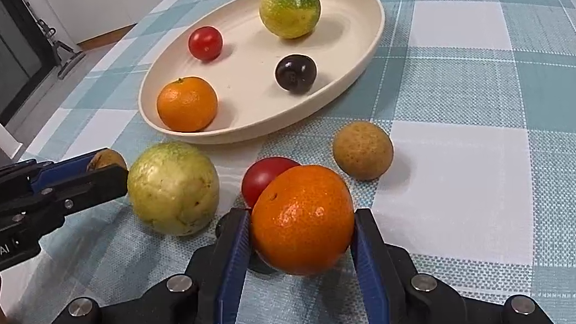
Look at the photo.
shallower of the red tomato at (263,170) and the small dark fruit at (297,71):
red tomato
the small dark fruit at (297,71) span across (cm):
2.6
